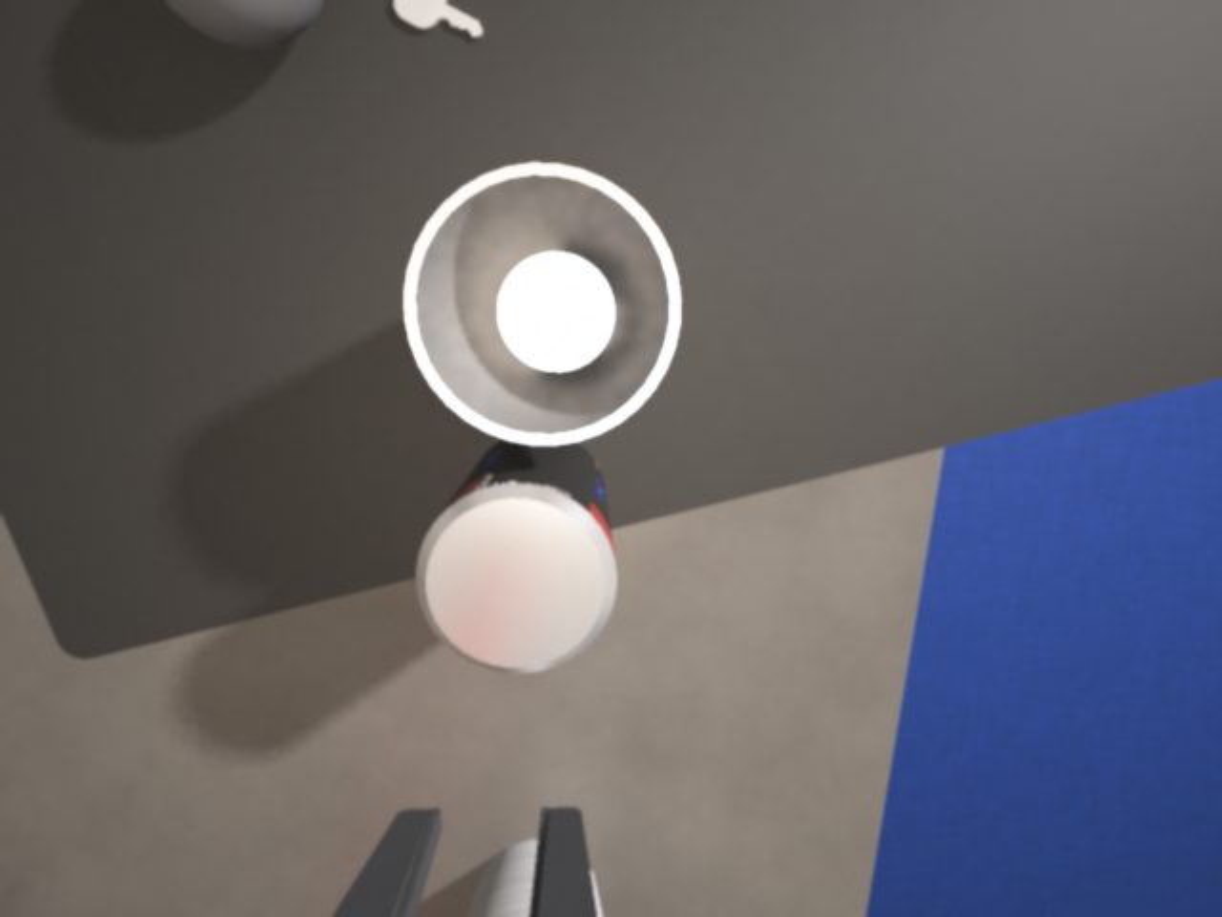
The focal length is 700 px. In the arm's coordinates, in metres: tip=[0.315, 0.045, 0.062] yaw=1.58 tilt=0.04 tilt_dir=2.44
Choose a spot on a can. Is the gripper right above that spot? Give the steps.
Can: pixel (522, 558)
Spot straight below the gripper: (533, 590)
Gap right in the picture ≈ -0.004 m
Gap up in the picture ≈ 0.011 m
Picture right, in the arm's axes = (cos(yaw), sin(yaw)) = (cos(1.58), sin(1.58)) = (-0.009, 1.000)
Picture up, in the arm's axes = (-sin(yaw), cos(yaw)) = (-1.000, -0.009)
Move = gap right × picture right + gap up × picture up = -0.004 × (-0.009, 1.000) + 0.011 × (-1.000, -0.009) = (-0.011, -0.004) m
Goal = tip + move = (0.315, 0.045) + (-0.011, -0.004) = (0.304, 0.041) m
Length of the move = √((-0.011)² + (-0.004)²) = 0.012 m
Lined up (within 0.02 m)? 0.012 < 0.02, so yes
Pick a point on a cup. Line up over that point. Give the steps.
Cup: pixel (543, 304)
Spot straight below the gripper: (533, 590)
Gap right in the picture ≈ -0.001 m
Gap up in the picture ≈ 0.094 m
Picture right, in the arm's axes = (cos(yaw), sin(yaw)) = (cos(1.58), sin(1.58)) = (-0.009, 1.000)
Picture up, in the arm's axes = (-sin(yaw), cos(yaw)) = (-1.000, -0.009)
Move = gap right × picture right + gap up × picture up = -0.001 × (-0.009, 1.000) + 0.094 × (-1.000, -0.009) = (-0.094, -0.002) m
Goal = tip + move = (0.315, 0.045) + (-0.094, -0.002) = (0.221, 0.043) m
Length of the move = √((-0.094)² + (-0.002)²) = 0.094 m
Already lined up (within 0.02 m)? 0.094 ≥ 0.02, so no
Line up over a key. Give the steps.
Key: pixel (436, 14)
Spot straight below the gripper: (533, 590)
Gap right in the picture ≈ -0.045 m
Gap up in the picture ≈ 0.215 m
Picture right, in the arm's axes = (cos(yaw), sin(yaw)) = (cos(1.58), sin(1.58)) = (-0.009, 1.000)
Picture up, in the arm's axes = (-sin(yaw), cos(yaw)) = (-1.000, -0.009)
Move = gap right × picture right + gap up × picture up = -0.045 × (-0.009, 1.000) + 0.215 × (-1.000, -0.009) = (-0.215, -0.047) m
Goal = tip + move = (0.315, 0.045) + (-0.215, -0.047) = (0.100, -0.002) m
Length of the move = √((-0.215)² + (-0.047)²) = 0.220 m
Already lined up (within 0.02 m)? 0.220 ≥ 0.02, so no
